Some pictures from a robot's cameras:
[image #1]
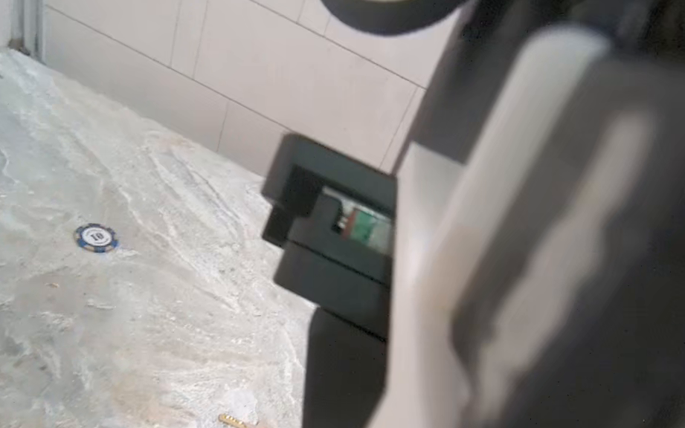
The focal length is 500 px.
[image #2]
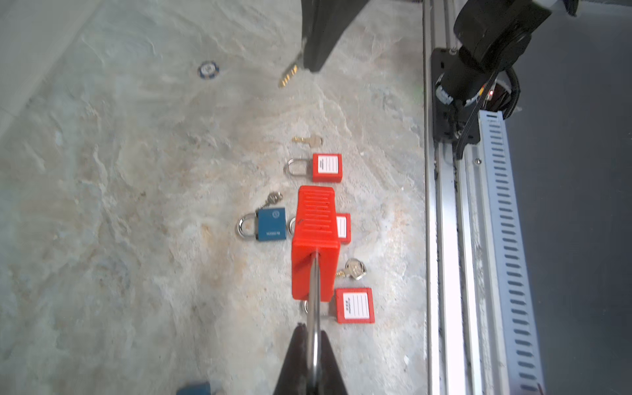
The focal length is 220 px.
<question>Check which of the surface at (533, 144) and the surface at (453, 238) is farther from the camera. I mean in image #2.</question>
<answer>The surface at (533, 144).</answer>
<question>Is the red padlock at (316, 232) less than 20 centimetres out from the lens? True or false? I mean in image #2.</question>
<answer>True.</answer>
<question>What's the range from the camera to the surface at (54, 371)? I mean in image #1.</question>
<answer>34.9 centimetres.</answer>
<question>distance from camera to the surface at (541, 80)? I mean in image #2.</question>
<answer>41.1 centimetres.</answer>
